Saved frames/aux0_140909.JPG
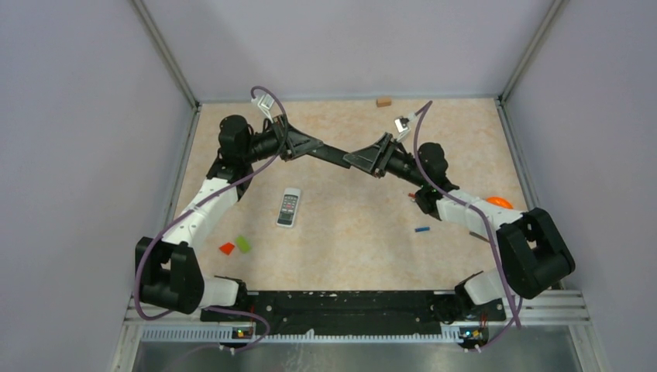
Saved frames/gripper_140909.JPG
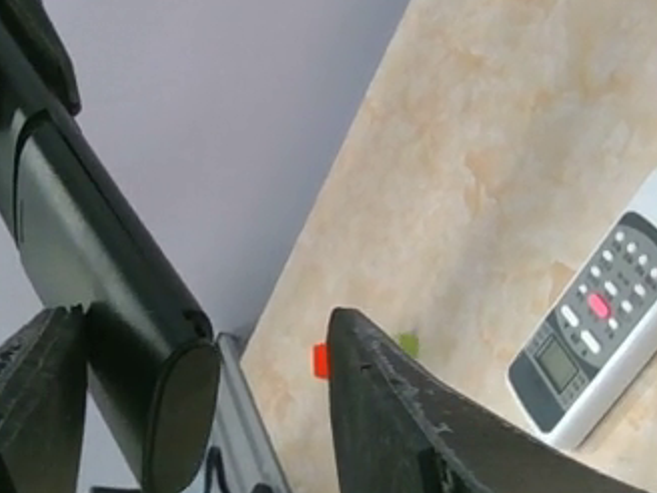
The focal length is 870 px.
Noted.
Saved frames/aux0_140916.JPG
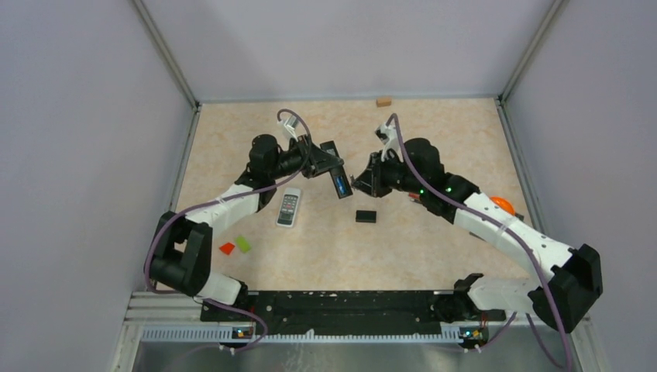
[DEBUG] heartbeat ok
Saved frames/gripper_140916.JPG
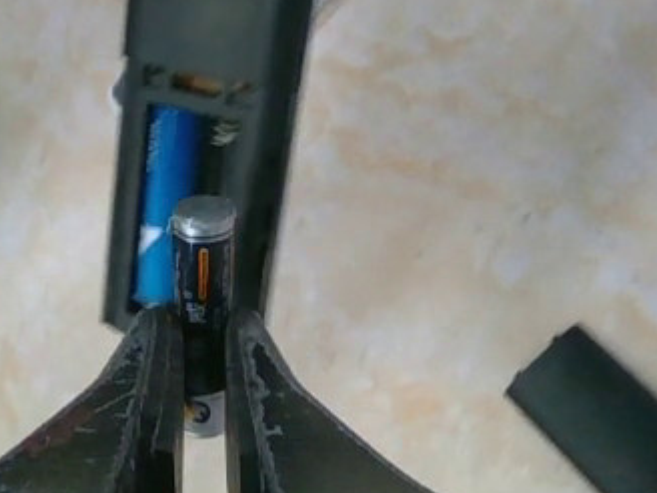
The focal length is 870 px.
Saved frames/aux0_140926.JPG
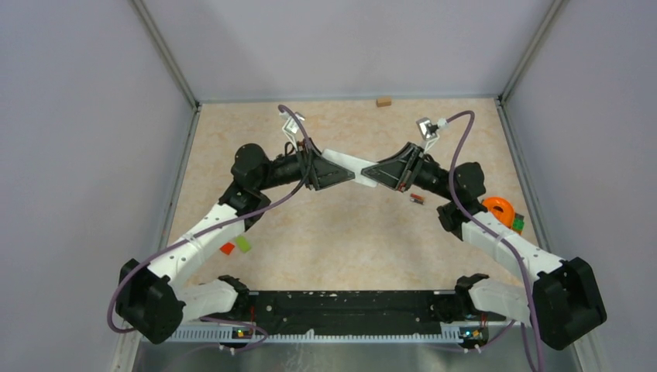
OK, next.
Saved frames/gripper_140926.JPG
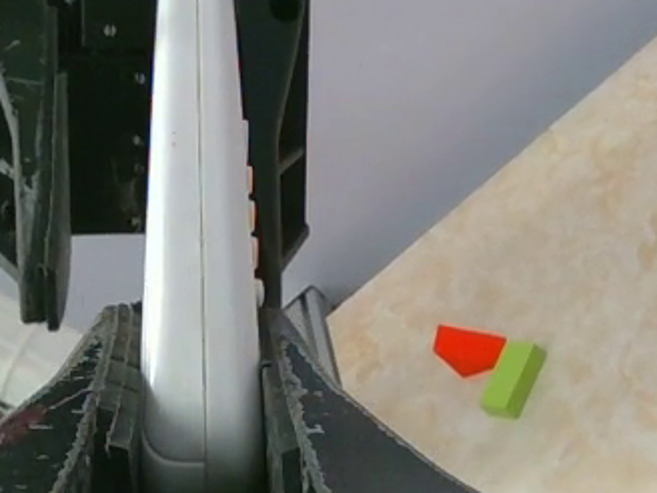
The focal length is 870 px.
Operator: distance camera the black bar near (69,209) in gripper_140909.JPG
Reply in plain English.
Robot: Its depth is about 15 cm.
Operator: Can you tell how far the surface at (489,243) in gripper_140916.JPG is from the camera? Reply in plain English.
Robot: About 36 cm from the camera.
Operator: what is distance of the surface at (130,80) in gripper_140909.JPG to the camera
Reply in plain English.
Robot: Its depth is about 72 cm.
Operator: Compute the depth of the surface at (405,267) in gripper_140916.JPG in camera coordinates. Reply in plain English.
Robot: 37 cm, roughly.
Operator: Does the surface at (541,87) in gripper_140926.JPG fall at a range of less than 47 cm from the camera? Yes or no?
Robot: No.
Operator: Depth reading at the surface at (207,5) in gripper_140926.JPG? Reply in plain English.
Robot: That's 16 cm.
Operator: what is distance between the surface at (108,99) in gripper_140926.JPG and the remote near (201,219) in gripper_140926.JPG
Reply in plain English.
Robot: I get 10 cm.
